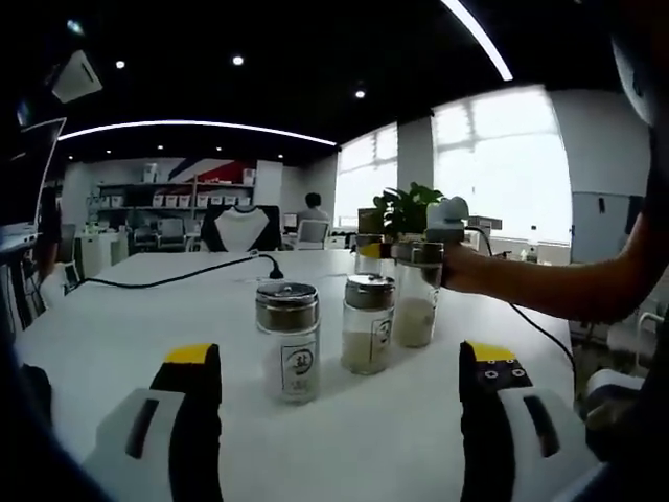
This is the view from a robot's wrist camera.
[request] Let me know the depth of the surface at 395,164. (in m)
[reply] approx. 3.144 meters
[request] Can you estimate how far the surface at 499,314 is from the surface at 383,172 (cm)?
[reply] approx. 336.4 centimeters
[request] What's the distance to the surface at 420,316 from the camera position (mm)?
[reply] approx. 228 millimeters
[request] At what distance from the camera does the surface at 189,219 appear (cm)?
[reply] approx. 390.5 centimeters
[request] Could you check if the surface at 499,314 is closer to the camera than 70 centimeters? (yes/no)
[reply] yes
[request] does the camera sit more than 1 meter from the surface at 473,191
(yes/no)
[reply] yes
